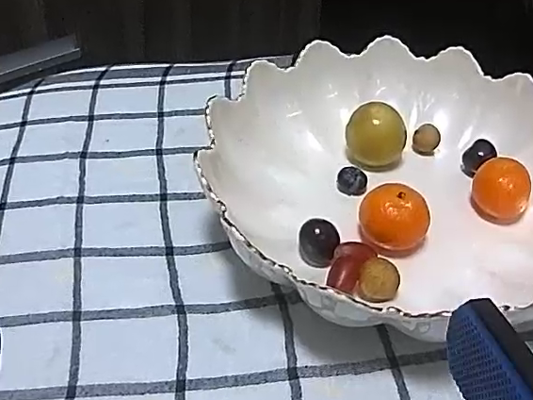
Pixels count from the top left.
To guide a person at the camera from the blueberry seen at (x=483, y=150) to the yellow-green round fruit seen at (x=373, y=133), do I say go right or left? left
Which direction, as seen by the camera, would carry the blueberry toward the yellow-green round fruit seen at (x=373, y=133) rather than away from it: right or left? left
